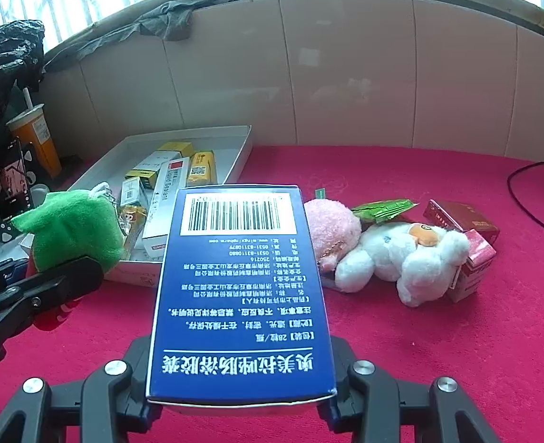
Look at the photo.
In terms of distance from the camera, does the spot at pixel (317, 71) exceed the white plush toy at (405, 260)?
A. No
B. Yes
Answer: B.
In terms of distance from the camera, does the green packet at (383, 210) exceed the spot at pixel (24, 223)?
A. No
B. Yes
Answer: B.
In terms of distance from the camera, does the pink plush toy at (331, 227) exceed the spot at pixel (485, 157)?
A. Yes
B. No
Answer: B.
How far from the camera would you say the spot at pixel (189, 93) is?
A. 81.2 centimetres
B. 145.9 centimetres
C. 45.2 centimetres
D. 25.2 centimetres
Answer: C.
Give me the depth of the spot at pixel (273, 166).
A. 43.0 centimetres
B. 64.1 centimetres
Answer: A.
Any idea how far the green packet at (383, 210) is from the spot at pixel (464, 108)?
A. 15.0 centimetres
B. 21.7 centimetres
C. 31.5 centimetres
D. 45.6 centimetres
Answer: C.
